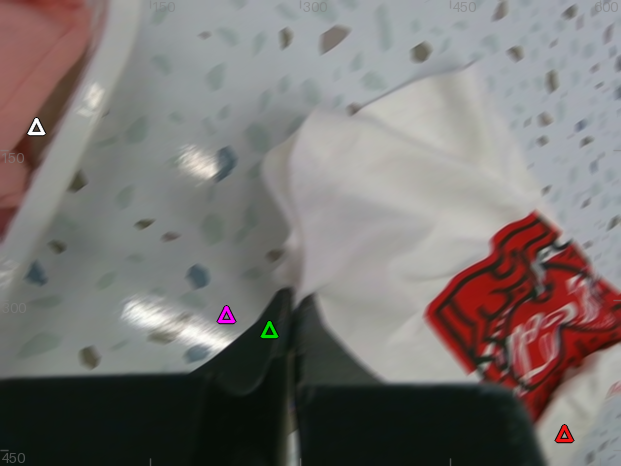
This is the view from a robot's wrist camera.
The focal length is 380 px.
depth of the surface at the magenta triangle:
25.1 cm
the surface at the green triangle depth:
10.1 cm
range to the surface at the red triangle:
43.0 cm
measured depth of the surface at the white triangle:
17.7 cm
